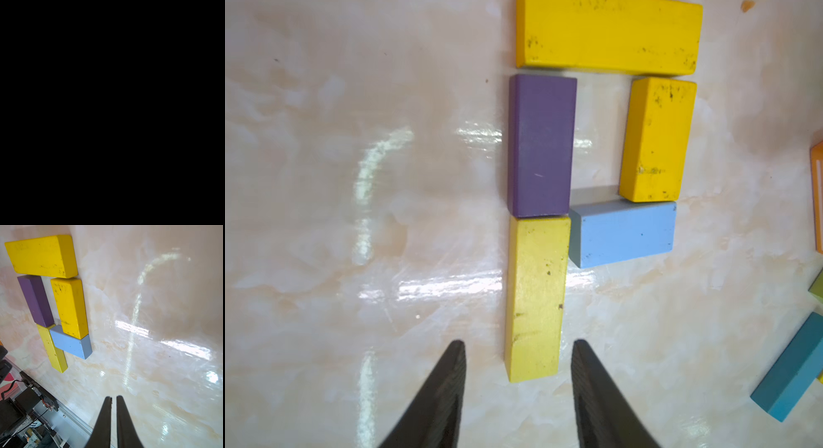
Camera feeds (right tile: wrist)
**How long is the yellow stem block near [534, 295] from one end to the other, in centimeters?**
8.8 cm

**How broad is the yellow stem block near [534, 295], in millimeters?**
31 mm

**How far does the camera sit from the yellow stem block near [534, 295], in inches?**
5.7 in

